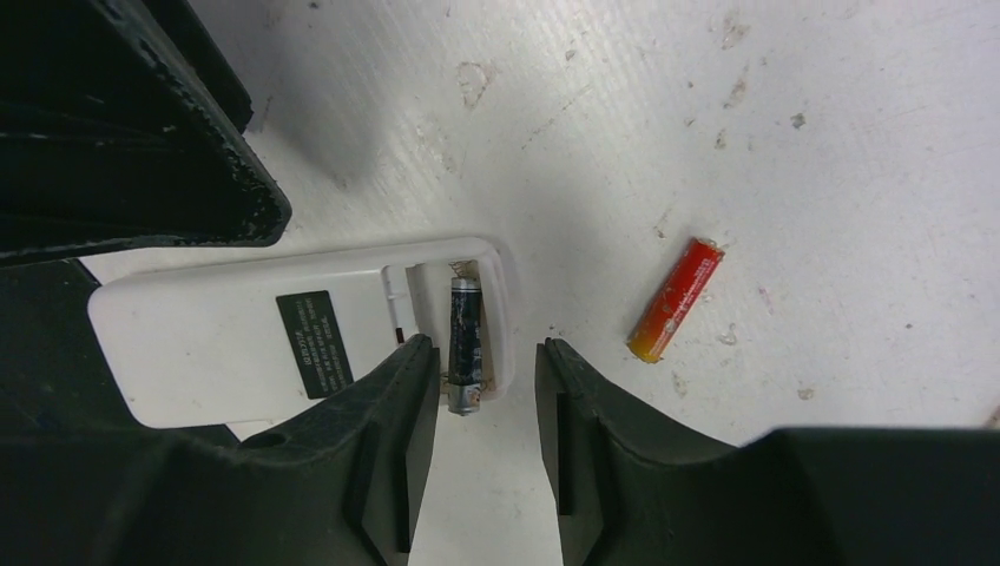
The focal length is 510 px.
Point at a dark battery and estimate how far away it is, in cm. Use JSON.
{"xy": [467, 289], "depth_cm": 15.4}
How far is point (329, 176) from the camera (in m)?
0.159
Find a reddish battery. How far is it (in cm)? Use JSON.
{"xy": [682, 288], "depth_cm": 15.8}
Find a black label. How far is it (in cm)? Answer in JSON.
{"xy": [307, 307], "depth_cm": 15.6}
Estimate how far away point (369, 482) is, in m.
0.072
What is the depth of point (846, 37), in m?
0.140
